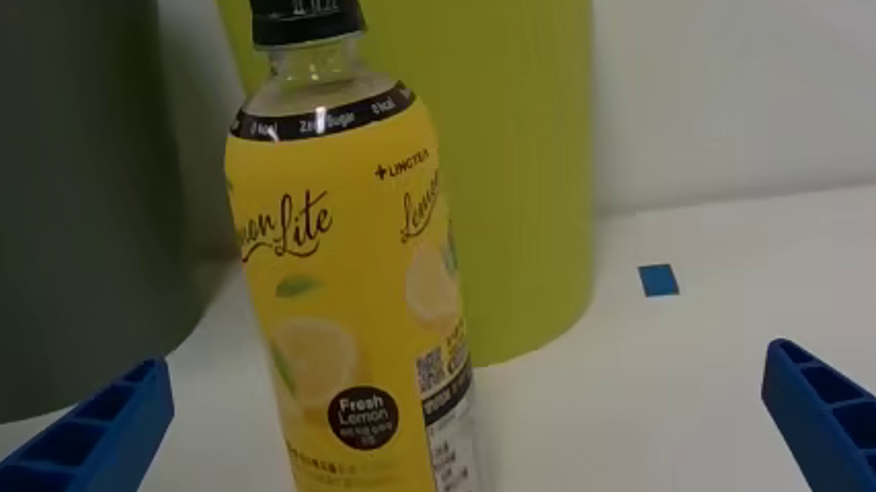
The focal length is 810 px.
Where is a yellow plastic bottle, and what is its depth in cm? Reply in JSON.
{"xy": [372, 363], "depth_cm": 22.5}
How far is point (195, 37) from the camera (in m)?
0.528
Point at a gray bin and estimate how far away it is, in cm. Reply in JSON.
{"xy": [72, 179], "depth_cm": 39.3}
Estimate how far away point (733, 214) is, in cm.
52.9
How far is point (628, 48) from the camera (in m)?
0.526
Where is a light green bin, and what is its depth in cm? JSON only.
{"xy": [503, 97], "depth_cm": 35.6}
